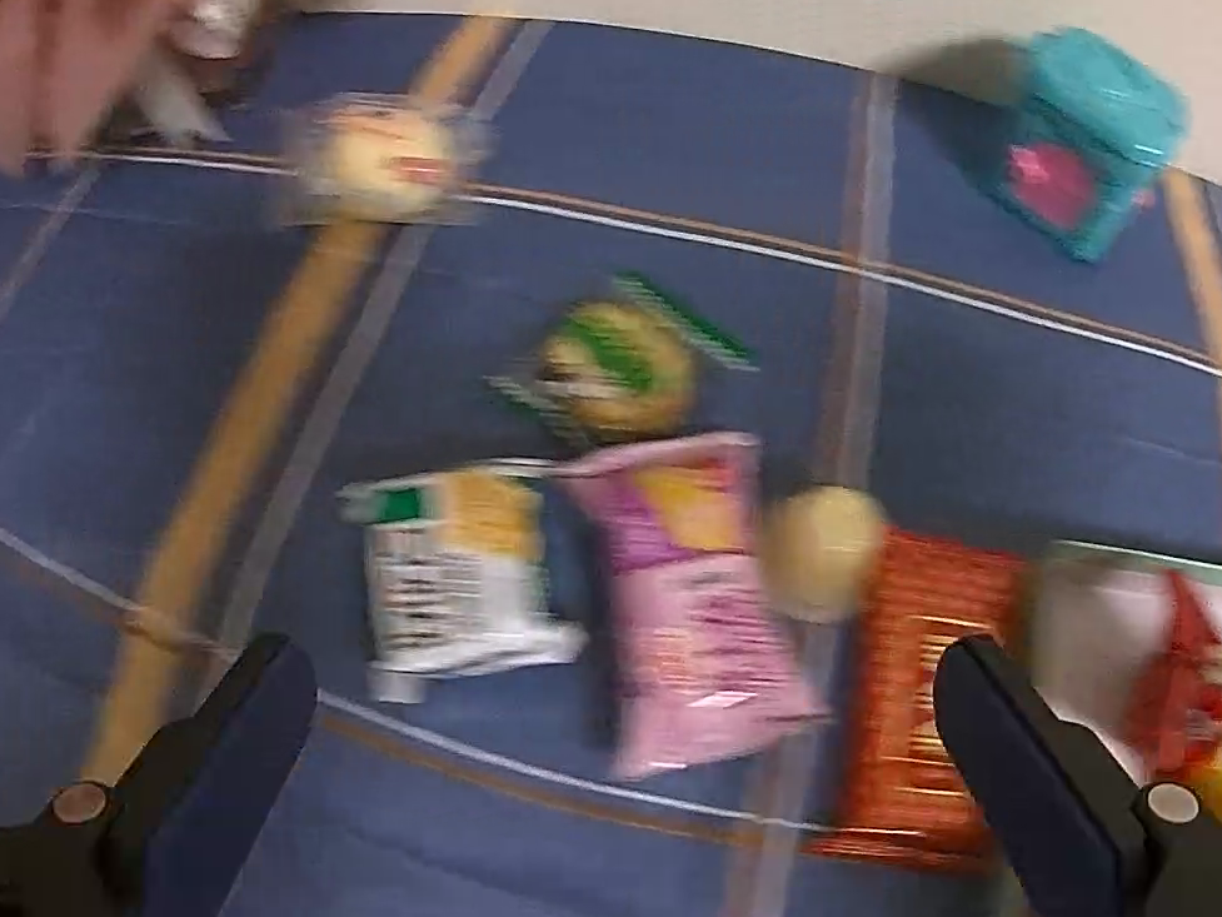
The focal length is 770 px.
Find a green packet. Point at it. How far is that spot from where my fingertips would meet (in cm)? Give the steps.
Where the fingertips would meet: at (617, 625), depth ≈ 13.1 cm
Green packet: at (612, 370), depth ≈ 27.3 cm
Forward = object depth - fingertip depth = 27.3 - 13.1 = 14.2 cm
Right of the fingertips ≈ -0.2 cm
Down from the fingertips ≈ -5.4 cm
Distance = sqrt(forward^2 + right^2 + down^2) = sqrt(14.2^2 + (-0.2)^2 + (-5.4)^2) = 15.2 cm
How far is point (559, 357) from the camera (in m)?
0.278
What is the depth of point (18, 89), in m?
0.246
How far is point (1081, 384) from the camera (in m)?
0.292
